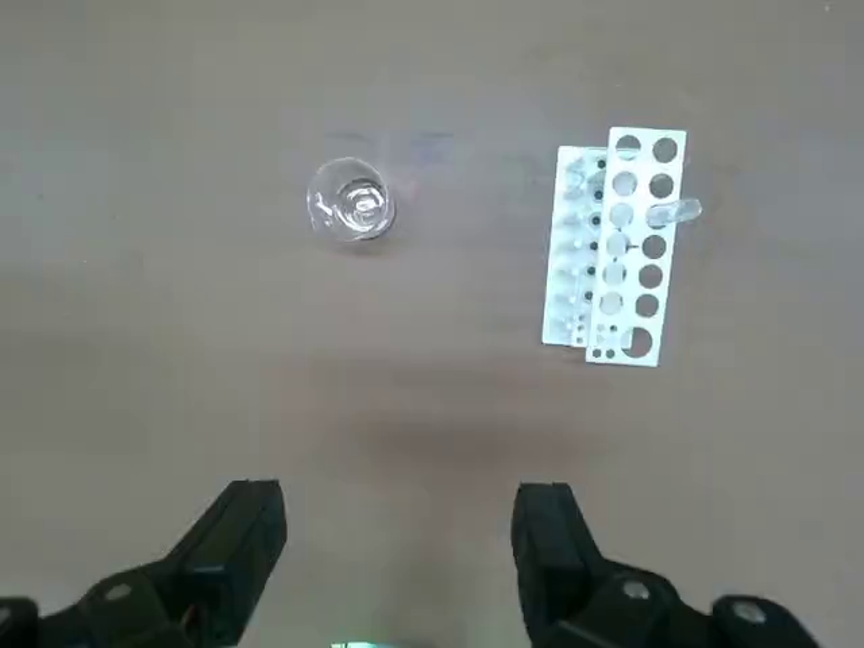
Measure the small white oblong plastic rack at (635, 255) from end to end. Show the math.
Actual size ≈ 21.8 cm
Edge pixels: (623, 364), (648, 130)
Size in pixels = √((648 − 623)² + (364 − 130)²) = 235 px
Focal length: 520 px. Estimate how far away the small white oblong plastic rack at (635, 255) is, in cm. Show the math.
Depth = focal length × actual size ÷ size in pixels = 520 × 21.8 ÷ 235 = 48.2 cm
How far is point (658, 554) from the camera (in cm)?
63.3
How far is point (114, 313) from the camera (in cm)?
60.8
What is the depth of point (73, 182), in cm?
58.8
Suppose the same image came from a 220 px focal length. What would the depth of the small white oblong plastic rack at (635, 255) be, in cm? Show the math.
Depth = focal length × actual size ÷ size in pixels = 220 × 21.8 ÷ 235 = 20.4 cm
